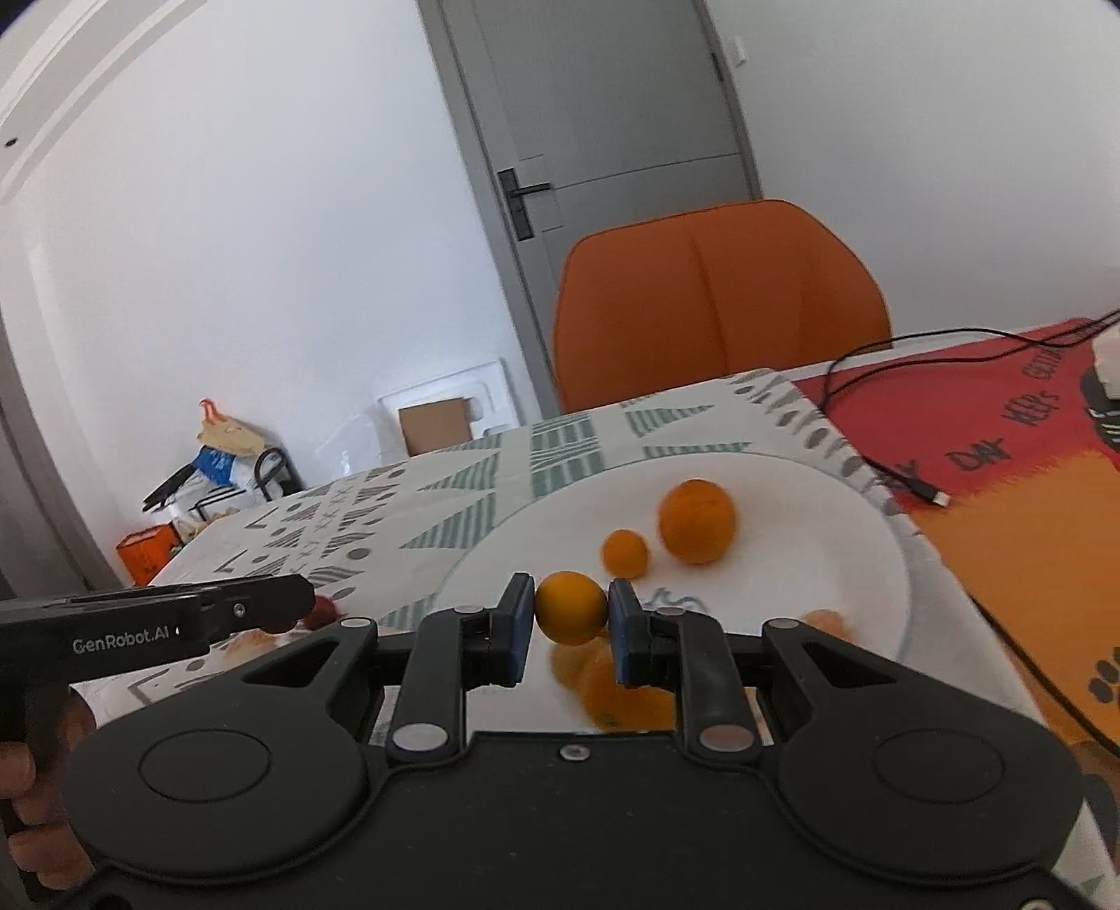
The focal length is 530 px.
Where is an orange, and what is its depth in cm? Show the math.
Position in the image: (698, 523)
Edges: (697, 479), (697, 565)
Span in pixels = 565 - 479 = 86 px
Physical span ~ 4.1 cm
Depth = focal length * physical span / span in pixels = 530 * 4.1 / 86 = 25.3 cm
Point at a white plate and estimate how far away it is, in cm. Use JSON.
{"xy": [810, 544], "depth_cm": 21.8}
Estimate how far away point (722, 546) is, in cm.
23.9
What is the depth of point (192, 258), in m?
1.44
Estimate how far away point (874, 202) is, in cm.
86.9
